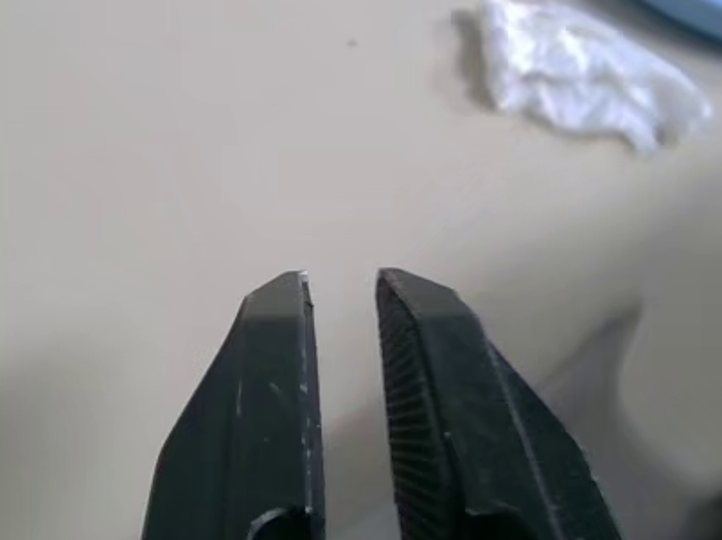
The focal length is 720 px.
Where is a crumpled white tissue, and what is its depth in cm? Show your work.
Location: (582, 72)
Edge pixels: (480, 41), (710, 118)
Size in pixels = √((710 - 480)² + (118 - 41)²) = 243 px
Real size ≈ 10.0 cm
Depth = focal length × real size / size in pixels = 720 × 10.0 / 243 = 29.6 cm
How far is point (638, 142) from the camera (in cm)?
28.1
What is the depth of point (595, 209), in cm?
25.7
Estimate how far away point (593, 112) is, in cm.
28.8
